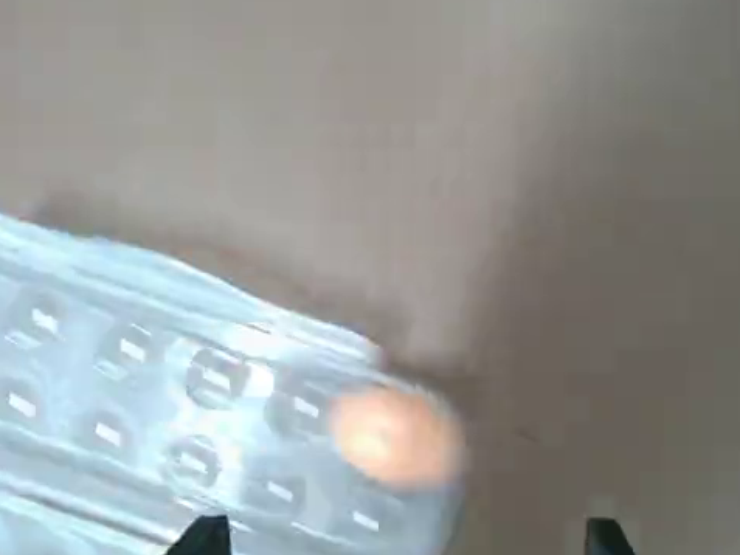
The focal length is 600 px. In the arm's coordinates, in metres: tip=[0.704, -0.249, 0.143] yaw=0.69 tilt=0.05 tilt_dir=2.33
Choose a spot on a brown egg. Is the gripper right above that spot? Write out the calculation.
Brown egg: at (390, 431)
Where the gripper would land: (428, 433)
Gap right in the picture ≈ -0.017 m
Gap up in the picture ≈ 0.000 m
Picture right, in the arm's axes = (cos(yaw), sin(yaw)) = (cos(0.69), sin(0.69)) = (0.771, 0.637)
Picture up, in the arm's axes = (-sin(yaw), cos(yaw)) = (-0.637, 0.771)
Move = gap right · picture right + gap up · picture up = -0.017 · (0.771, 0.637) + 0.000 · (-0.637, 0.771) = (-0.013, -0.011) m
Target = tip + move = (0.704, -0.249) + (-0.013, -0.011) = (0.691, -0.260) m
Length of the move = √((-0.013)² + (-0.011)²) = 0.017 m
Lined up (within 0.02 m)? 0.017 < 0.02, so yes
